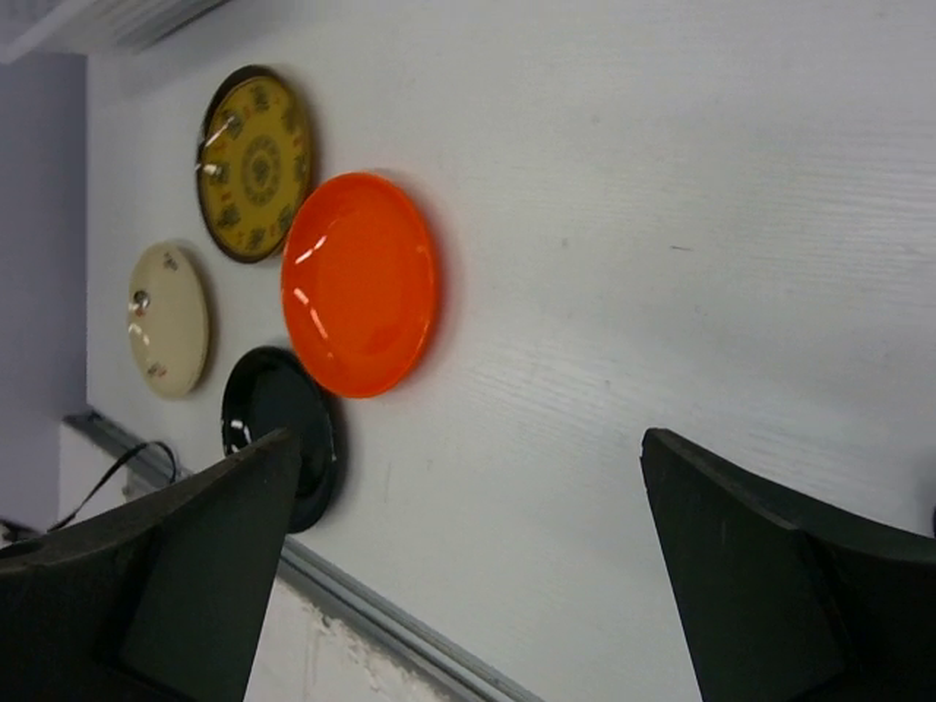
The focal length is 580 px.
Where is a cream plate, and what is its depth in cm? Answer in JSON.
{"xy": [167, 310], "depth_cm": 55.8}
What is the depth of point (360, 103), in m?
0.390
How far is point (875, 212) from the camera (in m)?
0.226
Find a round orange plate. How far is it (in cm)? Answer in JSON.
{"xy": [359, 256], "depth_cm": 39.3}
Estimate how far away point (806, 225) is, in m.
0.240
